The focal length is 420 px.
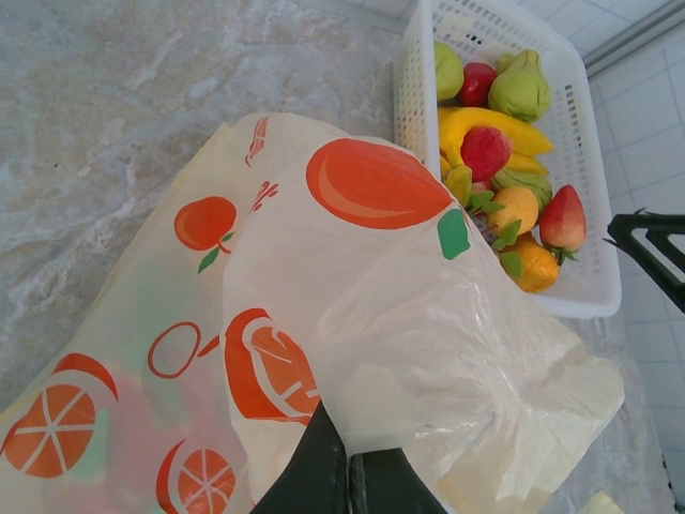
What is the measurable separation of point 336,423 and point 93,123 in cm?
34.3

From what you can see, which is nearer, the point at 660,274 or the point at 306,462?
the point at 306,462

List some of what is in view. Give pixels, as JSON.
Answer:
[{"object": "bag", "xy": [428, 353]}]

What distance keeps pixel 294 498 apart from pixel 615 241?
32.0 cm

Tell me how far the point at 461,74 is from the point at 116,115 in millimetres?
348

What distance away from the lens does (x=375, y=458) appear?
6.2 centimetres

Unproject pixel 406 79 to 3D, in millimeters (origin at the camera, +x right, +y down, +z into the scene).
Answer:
(68, -189, 441)

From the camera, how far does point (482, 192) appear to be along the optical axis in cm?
40.2

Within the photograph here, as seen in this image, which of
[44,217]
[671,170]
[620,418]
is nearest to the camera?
[44,217]

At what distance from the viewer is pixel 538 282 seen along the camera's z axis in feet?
1.501

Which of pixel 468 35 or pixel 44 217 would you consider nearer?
pixel 44 217

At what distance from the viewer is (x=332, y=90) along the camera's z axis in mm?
451

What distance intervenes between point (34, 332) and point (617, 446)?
2.190ft

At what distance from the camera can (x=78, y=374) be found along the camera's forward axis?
0.236 metres

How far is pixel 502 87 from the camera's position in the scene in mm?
465

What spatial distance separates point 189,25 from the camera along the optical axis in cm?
38.5

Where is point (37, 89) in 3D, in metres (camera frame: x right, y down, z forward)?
(-0.226, -0.126, 0.309)

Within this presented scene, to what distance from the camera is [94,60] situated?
334mm
